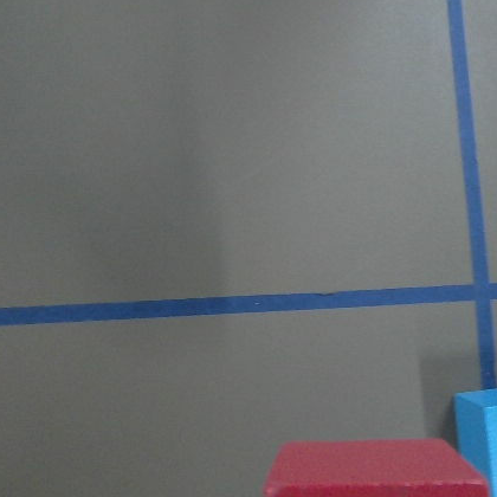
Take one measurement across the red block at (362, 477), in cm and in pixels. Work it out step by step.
True span ≈ 5.0 cm
Opposite edges: (268, 477), (482, 477)
Span in pixels = 482 − 268 = 214 px
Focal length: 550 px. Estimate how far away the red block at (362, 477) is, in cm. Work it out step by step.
Depth = focal length × true span / span in pixels = 550 × 5.0 / 214 = 12.9 cm
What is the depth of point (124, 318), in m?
0.317
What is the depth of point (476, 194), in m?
0.345
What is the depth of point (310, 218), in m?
0.333
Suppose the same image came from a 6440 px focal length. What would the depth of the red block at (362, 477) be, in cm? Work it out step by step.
Depth = focal length × true span / span in pixels = 6440 × 5.0 / 214 = 150.5 cm
